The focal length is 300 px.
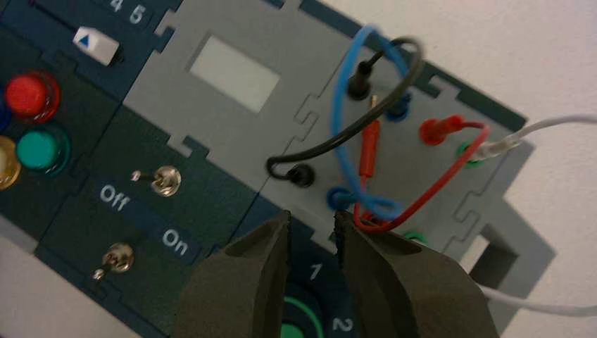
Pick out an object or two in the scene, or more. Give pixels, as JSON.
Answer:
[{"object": "blue wire", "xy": [338, 98]}]

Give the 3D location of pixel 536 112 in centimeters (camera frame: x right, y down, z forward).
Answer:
(18.7, -4.3, 23.2)

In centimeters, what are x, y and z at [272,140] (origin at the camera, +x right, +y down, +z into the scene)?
(-1.3, -1.5, 16.6)

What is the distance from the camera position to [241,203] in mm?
167

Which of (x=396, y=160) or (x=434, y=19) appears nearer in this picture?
(x=396, y=160)

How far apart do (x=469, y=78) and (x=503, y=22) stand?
0.169 feet

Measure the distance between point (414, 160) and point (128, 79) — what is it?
0.169 m

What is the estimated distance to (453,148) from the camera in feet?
0.512

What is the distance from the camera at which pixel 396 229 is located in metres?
0.158

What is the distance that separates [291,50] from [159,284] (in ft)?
0.502

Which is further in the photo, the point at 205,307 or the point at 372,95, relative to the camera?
the point at 372,95

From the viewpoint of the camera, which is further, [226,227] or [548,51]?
[548,51]

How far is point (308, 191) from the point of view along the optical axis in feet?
0.535

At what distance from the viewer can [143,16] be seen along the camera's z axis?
17.5 cm

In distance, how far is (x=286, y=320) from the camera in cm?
14.3

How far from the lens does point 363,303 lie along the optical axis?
0.107m

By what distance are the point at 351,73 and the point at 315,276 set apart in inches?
4.38

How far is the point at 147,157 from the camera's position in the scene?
0.173 metres
